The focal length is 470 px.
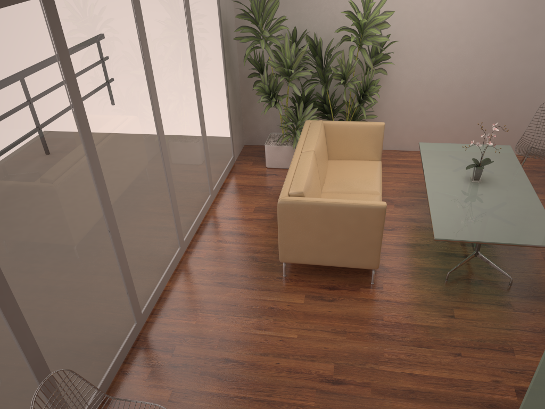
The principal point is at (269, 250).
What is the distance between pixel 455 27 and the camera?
17.5 ft

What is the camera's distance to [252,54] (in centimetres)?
594

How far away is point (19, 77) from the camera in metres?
2.25

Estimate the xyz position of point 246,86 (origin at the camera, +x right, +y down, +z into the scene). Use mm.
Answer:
(-301, -2161, 6189)

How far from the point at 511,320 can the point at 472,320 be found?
294 mm

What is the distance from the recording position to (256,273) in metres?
4.30

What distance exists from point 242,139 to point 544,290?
165 inches

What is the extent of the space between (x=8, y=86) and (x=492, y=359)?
3.43m

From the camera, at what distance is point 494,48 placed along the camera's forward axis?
5.39 m

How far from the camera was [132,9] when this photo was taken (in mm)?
3258

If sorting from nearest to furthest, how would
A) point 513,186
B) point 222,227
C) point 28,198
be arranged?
point 28,198 → point 513,186 → point 222,227

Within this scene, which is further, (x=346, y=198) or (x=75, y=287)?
(x=346, y=198)

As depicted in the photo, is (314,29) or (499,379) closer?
(499,379)

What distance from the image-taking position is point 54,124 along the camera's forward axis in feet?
8.29

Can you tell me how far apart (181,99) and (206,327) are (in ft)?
6.77

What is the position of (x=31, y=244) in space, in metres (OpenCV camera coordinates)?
(-1.22, -0.03, 2.42)

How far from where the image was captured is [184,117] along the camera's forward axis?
4.37m

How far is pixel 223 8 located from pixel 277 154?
175cm

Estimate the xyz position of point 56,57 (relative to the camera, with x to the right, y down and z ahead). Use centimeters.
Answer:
(-113, -103, 251)

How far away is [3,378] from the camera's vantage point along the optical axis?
7.53 ft

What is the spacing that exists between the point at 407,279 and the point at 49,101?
3.09 m

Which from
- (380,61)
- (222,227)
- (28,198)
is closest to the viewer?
(28,198)

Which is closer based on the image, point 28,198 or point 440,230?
point 28,198
